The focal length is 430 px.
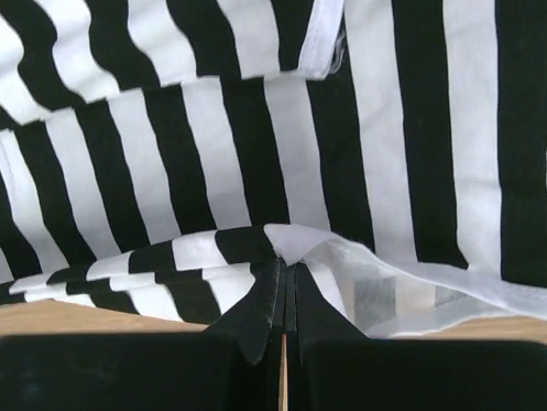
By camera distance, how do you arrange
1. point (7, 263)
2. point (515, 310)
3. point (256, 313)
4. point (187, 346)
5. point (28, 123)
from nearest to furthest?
point (187, 346) → point (256, 313) → point (515, 310) → point (28, 123) → point (7, 263)

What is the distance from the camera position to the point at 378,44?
0.176 meters

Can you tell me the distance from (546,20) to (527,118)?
0.037 m

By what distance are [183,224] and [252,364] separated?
181 millimetres

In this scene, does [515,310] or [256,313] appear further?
[515,310]

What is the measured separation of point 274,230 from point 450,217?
0.085m

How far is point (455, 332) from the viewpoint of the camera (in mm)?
213

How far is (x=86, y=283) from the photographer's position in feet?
0.642

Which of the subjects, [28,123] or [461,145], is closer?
[461,145]

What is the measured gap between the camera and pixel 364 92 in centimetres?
18.3

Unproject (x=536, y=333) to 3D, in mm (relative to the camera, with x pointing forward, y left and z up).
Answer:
(206, -132, -64)

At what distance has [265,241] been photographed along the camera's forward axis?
161 millimetres

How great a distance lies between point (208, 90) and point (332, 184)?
0.070 m

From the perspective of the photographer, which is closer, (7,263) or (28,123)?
(28,123)

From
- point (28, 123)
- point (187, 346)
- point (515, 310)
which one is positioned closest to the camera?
point (187, 346)

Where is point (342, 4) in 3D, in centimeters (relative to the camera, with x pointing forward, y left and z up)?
(16.8, -2.7, 7.8)

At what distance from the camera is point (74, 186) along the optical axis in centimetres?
22.7

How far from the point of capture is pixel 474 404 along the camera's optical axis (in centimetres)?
3.1

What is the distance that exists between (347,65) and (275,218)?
7.7 cm

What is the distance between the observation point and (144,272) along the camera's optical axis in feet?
0.588

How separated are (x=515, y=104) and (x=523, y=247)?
6.5 cm

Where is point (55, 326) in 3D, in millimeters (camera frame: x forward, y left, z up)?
(263, 131, -73)

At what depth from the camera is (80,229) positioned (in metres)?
0.236
